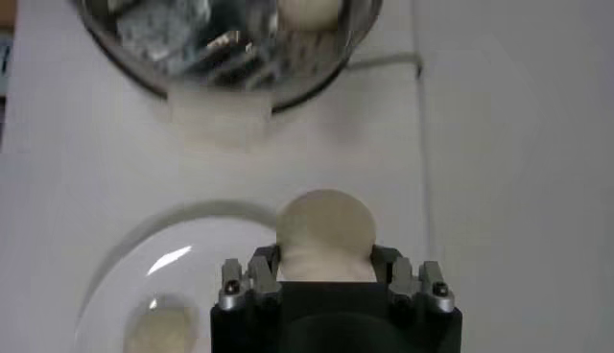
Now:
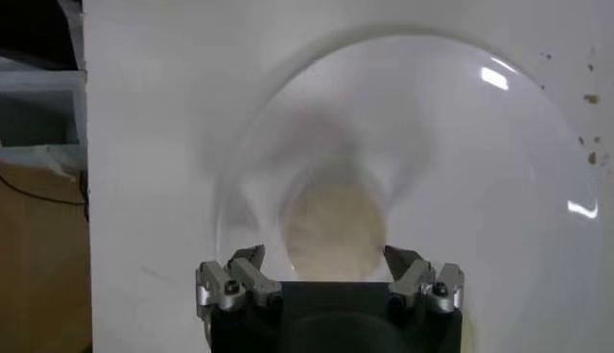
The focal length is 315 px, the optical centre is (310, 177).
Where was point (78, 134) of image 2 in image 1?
out of view
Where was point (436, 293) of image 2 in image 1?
on the gripper
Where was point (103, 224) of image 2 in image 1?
out of view
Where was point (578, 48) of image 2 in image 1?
hidden
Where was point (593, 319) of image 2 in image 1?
out of view
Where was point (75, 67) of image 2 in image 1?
out of view
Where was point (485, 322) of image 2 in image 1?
out of view
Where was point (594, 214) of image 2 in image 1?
hidden
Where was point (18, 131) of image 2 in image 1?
out of view
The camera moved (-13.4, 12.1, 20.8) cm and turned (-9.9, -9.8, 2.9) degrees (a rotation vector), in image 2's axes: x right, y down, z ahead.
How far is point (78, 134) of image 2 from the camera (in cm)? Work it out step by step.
In image 1: out of view, so can't triangulate
Depth by eye ≈ 73.0 cm
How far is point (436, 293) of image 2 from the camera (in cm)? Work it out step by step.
In image 1: it moves with the camera, so can't triangulate
Depth by eye ≈ 14.8 cm
